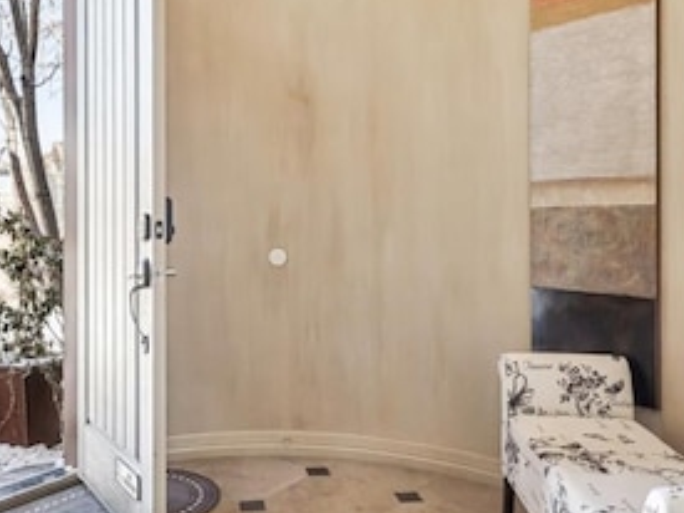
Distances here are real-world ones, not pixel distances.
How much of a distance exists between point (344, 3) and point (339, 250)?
1.21 meters

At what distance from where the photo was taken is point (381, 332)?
3.52 metres

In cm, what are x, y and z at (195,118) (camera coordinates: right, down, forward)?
(-75, -70, 350)

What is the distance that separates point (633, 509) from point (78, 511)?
6.85ft

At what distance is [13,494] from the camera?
2916mm

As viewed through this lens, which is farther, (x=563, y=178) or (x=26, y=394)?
(x=26, y=394)

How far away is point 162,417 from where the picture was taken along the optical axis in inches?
97.0

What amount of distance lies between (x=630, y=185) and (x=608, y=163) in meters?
0.13

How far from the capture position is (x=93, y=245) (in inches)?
117

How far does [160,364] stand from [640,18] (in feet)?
7.04

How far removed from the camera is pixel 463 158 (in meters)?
3.30

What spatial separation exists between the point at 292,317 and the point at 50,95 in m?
2.15

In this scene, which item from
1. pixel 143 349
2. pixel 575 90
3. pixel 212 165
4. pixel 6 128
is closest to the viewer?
pixel 143 349

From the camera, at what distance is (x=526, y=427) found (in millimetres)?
2568

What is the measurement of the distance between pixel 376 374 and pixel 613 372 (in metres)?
1.19

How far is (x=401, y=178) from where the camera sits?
11.3 feet

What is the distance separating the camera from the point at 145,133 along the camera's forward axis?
2.40m

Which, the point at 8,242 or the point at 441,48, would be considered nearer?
the point at 441,48

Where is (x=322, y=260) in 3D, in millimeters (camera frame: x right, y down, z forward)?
(-113, 14, 3569)

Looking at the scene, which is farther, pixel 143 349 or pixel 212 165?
pixel 212 165

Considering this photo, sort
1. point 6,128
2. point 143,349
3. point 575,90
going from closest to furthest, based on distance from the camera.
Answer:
1. point 143,349
2. point 575,90
3. point 6,128

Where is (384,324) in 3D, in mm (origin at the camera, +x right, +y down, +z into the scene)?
(194, 331, 3516)

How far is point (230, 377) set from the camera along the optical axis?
362 centimetres
